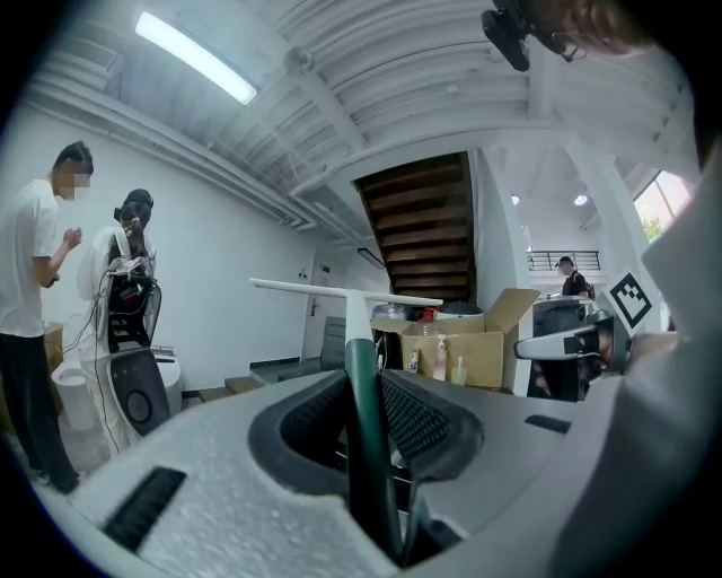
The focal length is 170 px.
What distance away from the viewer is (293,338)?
2.692 meters

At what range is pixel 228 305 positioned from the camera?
179.9 cm

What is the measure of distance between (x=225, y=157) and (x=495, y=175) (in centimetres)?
288.6

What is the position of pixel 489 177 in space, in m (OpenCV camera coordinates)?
(1.119, -0.963, 1.120)

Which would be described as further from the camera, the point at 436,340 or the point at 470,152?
the point at 470,152

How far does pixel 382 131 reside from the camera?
52.79 inches

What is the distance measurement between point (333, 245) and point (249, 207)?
1882 mm

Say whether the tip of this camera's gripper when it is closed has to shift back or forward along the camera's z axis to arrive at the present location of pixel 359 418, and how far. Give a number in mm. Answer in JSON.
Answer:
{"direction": "back", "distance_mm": 28}

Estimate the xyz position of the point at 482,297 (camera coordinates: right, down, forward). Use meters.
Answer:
(1.659, 0.132, 2.037)

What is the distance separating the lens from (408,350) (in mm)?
913

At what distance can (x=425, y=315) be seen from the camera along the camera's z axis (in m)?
1.291

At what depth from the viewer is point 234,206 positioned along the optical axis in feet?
5.884

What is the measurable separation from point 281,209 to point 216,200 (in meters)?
0.871

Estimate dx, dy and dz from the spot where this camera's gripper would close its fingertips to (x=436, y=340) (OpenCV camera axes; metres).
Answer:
(0.383, 0.221, 0.714)

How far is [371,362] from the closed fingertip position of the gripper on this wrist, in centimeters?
1.0

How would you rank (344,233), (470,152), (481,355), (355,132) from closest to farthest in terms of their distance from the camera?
1. (481,355)
2. (355,132)
3. (470,152)
4. (344,233)

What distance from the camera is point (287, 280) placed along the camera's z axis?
259.8cm

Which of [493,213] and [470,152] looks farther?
[470,152]

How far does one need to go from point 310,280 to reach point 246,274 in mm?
1207

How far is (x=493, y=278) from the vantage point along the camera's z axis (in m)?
1.424

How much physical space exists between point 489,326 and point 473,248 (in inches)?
54.81

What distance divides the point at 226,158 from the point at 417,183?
238.0cm

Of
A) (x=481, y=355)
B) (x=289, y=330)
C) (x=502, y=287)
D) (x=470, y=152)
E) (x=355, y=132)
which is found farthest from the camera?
(x=289, y=330)

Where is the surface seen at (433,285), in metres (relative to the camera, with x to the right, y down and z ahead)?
(1.181, -0.045, 2.631)

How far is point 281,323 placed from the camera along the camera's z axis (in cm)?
249.2

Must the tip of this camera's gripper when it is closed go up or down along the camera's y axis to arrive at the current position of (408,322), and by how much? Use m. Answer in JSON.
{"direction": "down", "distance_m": 0.219}
